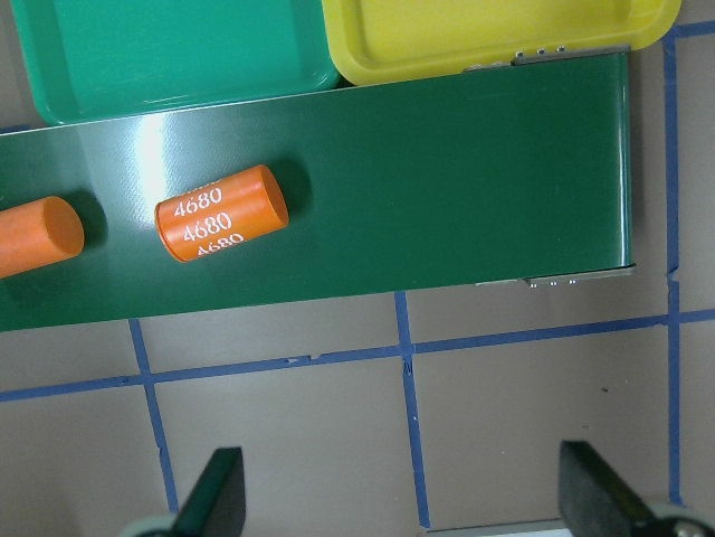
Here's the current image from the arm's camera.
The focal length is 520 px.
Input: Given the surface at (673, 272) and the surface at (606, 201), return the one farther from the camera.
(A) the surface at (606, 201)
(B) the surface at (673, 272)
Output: B
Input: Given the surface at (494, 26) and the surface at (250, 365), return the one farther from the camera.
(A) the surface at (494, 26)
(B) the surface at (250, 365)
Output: B
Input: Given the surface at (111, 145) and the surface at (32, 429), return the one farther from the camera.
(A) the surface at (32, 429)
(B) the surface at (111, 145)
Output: A
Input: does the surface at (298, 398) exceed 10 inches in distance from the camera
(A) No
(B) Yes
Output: B
